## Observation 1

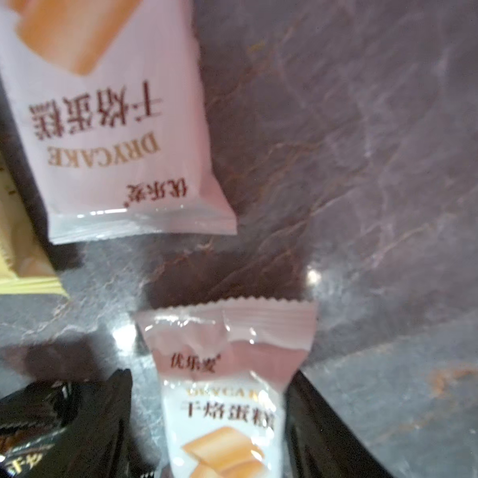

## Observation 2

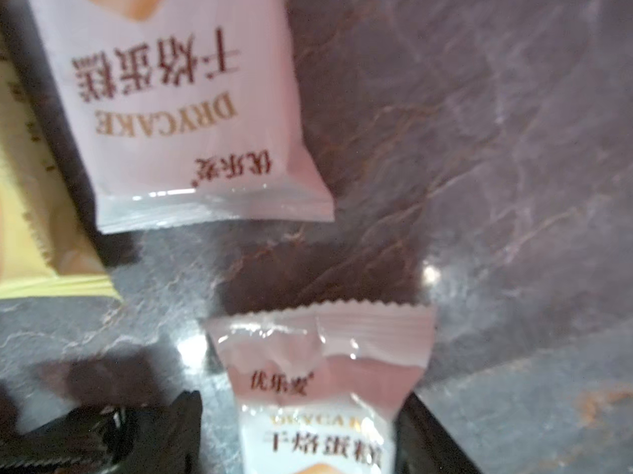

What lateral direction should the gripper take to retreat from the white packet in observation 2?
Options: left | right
right

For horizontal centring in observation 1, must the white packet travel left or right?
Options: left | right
right

